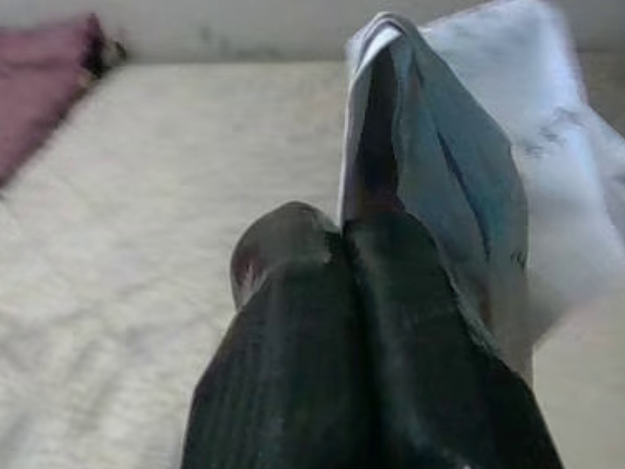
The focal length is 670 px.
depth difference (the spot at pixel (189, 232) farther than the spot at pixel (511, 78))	28.0 inches
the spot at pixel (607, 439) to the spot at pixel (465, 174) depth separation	10.5 inches
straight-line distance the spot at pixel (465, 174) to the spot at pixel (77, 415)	23.0 inches
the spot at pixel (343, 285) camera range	2.9 inches
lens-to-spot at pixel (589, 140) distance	6.2 inches
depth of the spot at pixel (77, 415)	24.5 inches
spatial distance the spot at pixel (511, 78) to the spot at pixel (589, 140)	0.9 inches
